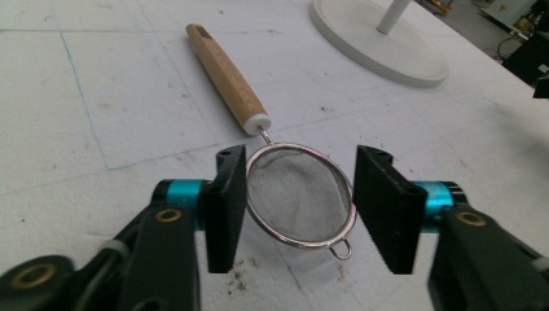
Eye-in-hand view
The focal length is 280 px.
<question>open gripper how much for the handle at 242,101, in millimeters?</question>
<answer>Looks like 20 mm.</answer>
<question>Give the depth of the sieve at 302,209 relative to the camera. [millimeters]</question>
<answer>That's 174 mm.</answer>
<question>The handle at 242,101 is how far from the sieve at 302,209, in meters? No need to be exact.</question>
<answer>Looks like 0.08 m.</answer>
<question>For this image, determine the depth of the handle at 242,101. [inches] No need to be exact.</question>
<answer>Depth: 7 in.</answer>
